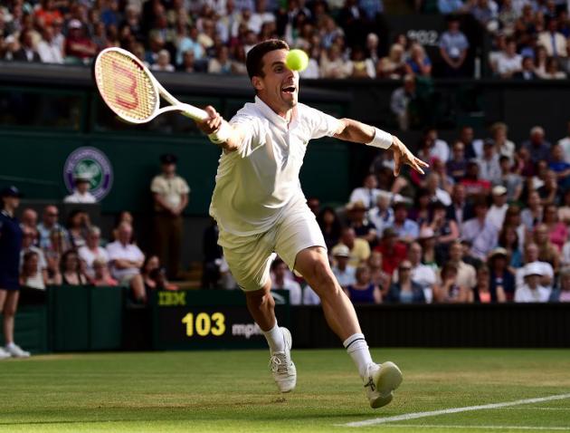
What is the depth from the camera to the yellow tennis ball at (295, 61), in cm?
759.4
